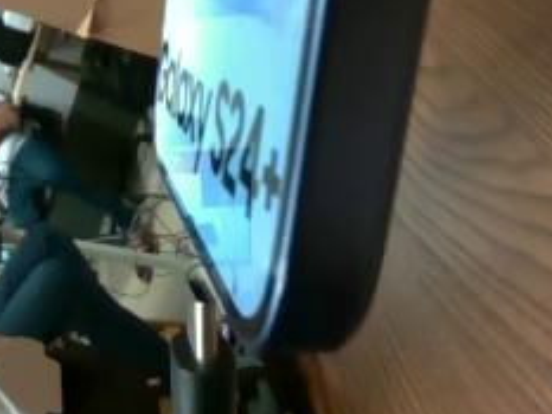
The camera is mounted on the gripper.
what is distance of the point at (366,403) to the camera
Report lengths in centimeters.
40.9 cm.

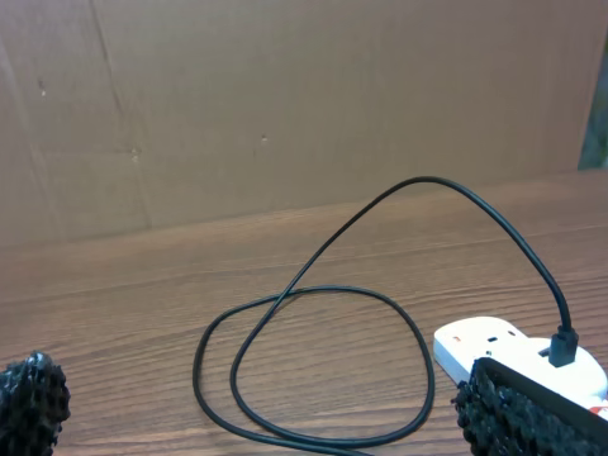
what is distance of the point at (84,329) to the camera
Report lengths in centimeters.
41.1 cm.

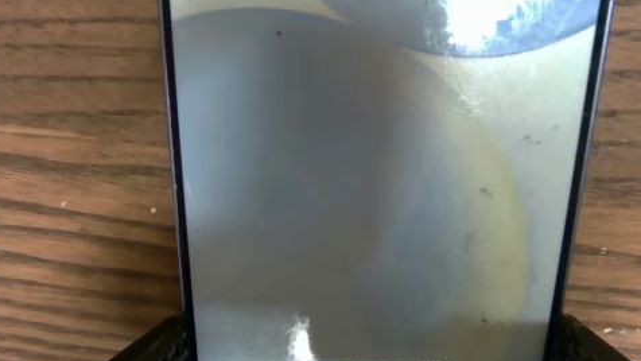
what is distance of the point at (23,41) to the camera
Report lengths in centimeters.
8.8 cm.

